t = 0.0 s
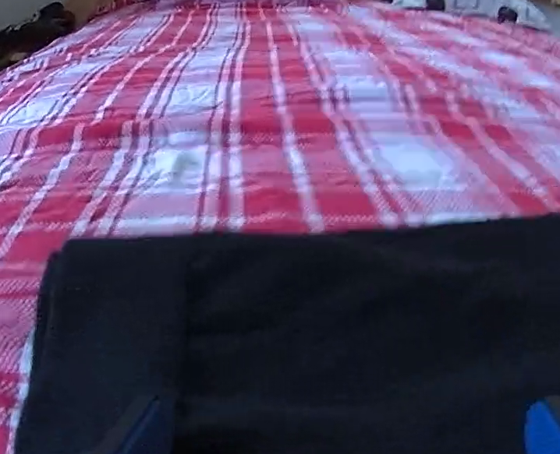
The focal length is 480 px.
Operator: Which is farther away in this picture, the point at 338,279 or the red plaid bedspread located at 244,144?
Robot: the red plaid bedspread located at 244,144
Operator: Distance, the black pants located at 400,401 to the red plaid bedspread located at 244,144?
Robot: roughly 10 inches
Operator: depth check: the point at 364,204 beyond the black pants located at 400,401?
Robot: yes
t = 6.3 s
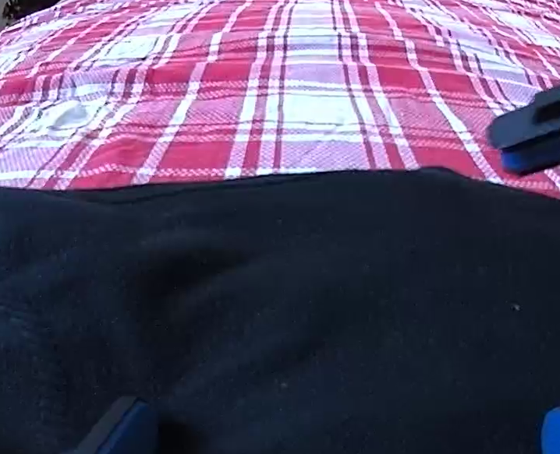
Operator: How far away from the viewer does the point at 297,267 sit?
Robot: roughly 5 inches
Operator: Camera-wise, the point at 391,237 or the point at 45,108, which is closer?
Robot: the point at 391,237
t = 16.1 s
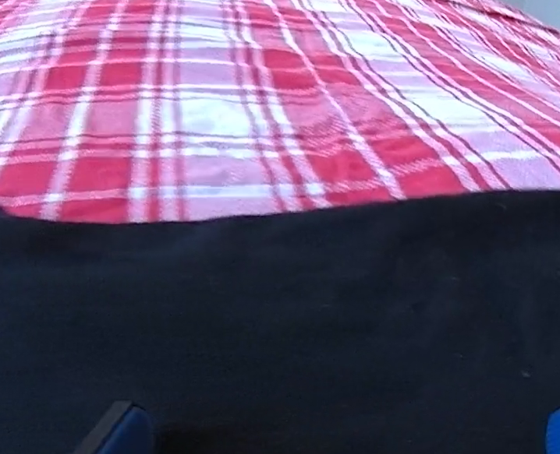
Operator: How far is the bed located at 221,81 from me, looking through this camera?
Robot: roughly 13 inches
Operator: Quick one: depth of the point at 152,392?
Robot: roughly 5 inches
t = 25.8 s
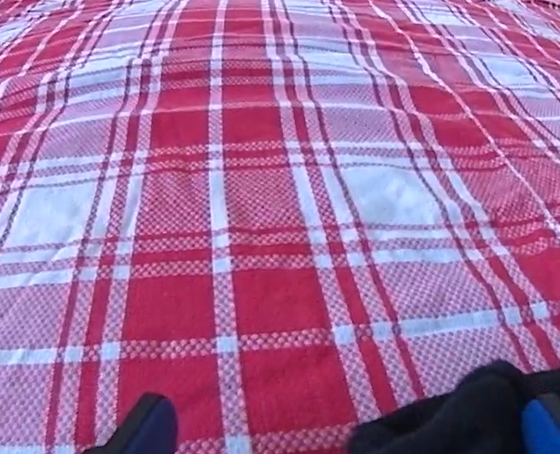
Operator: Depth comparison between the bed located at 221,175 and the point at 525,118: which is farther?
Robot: the point at 525,118
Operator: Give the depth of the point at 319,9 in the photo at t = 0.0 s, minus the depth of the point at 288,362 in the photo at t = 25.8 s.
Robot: 39 inches
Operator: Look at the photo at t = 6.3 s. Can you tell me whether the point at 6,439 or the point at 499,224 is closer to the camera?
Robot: the point at 6,439
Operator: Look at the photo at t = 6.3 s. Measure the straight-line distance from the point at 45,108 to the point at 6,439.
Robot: roughly 10 inches
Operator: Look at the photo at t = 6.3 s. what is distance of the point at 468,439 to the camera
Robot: roughly 4 inches
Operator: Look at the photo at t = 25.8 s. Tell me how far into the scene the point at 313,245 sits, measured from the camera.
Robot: roughly 8 inches
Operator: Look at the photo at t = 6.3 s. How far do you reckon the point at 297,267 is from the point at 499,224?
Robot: roughly 3 inches
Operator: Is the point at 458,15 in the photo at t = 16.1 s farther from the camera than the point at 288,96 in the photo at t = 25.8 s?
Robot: yes
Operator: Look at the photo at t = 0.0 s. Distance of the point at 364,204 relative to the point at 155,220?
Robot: roughly 5 inches
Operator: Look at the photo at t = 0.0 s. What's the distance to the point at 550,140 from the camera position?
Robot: roughly 15 inches
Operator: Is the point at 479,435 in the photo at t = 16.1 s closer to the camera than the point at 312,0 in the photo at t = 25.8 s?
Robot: yes
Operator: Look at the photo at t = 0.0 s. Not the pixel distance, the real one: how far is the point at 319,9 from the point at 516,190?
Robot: roughly 40 inches
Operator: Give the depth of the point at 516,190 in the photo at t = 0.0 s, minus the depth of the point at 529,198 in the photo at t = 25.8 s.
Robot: 3 inches
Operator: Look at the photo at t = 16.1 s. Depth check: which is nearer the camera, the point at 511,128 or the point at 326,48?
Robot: the point at 511,128
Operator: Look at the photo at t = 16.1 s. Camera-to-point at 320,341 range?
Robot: roughly 6 inches
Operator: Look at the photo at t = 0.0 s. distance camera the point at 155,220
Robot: roughly 10 inches
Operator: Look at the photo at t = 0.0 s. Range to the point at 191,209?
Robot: roughly 10 inches
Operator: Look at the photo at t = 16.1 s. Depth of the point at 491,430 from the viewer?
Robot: roughly 5 inches
